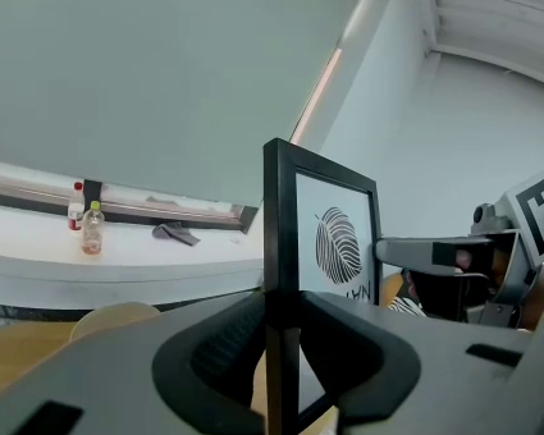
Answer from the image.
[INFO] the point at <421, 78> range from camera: 154.6 cm
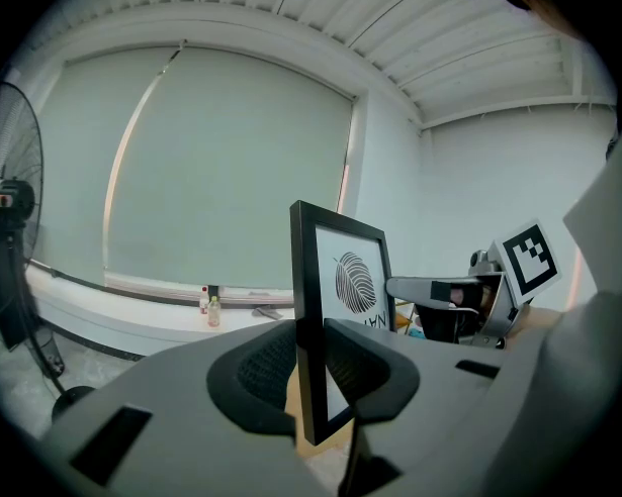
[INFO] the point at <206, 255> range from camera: 106.7 cm
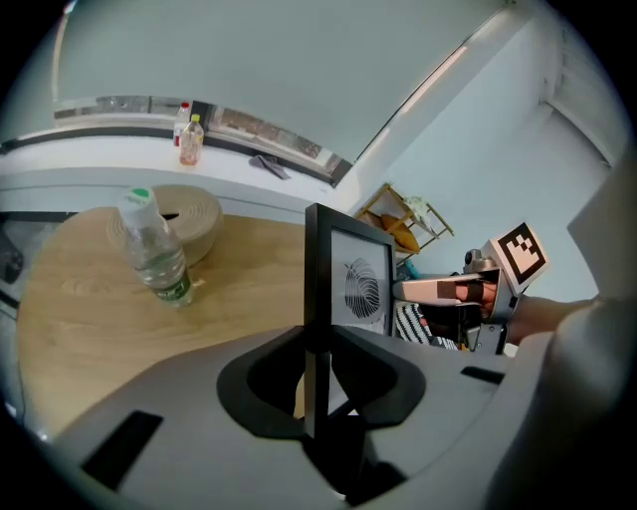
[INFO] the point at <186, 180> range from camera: 49.0 cm
